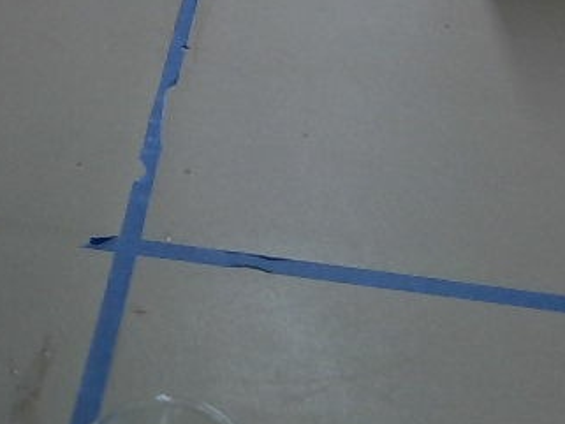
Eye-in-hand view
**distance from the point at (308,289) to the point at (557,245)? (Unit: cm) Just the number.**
13.3

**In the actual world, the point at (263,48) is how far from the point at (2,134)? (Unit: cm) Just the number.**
17.6

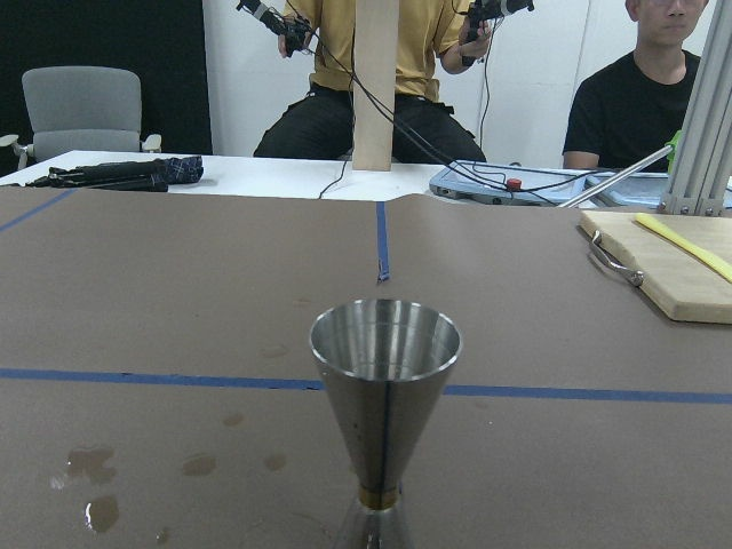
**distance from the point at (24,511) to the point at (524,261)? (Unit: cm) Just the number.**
44.5

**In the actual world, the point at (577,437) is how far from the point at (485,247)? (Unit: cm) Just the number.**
28.8

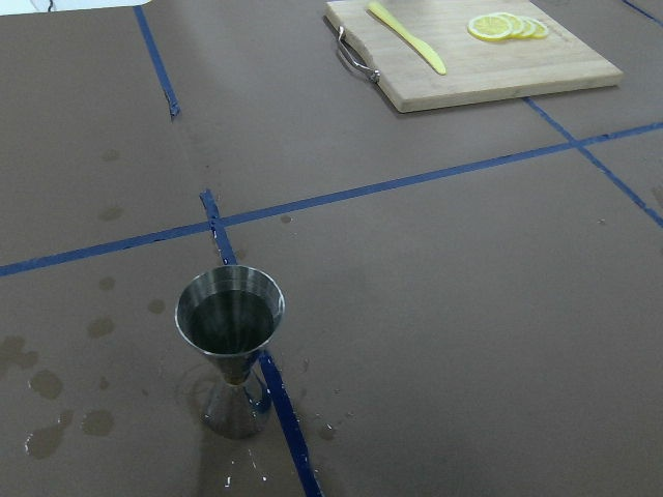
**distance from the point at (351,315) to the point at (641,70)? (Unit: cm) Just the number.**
60.1

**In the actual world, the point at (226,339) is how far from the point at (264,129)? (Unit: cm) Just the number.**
29.6

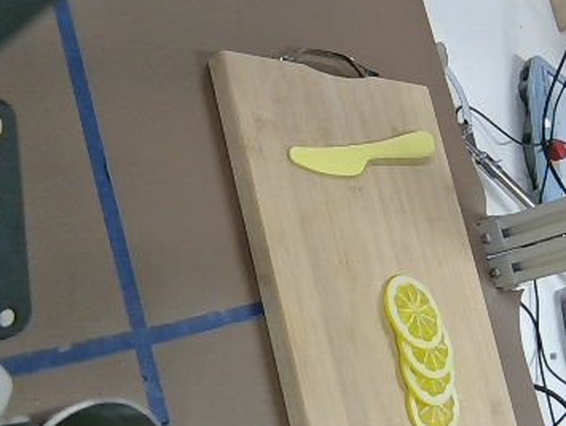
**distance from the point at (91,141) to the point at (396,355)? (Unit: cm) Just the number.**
25.4

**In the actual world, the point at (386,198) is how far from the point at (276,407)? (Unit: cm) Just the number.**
19.3

